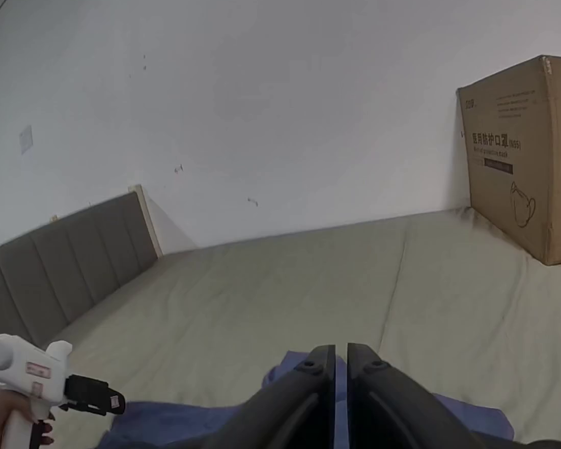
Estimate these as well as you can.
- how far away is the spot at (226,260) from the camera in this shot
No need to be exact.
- It's 110 centimeters away.
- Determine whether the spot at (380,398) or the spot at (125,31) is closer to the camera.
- Closer: the spot at (380,398)
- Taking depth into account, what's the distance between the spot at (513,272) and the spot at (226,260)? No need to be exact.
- ~95 centimeters
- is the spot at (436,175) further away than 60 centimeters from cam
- Yes.
